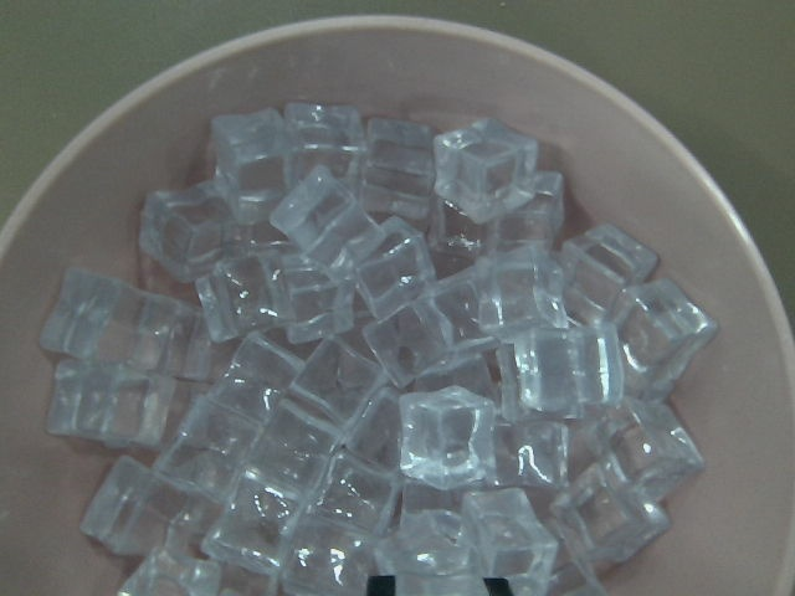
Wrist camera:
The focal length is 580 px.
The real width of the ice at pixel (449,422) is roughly 27 millimetres.
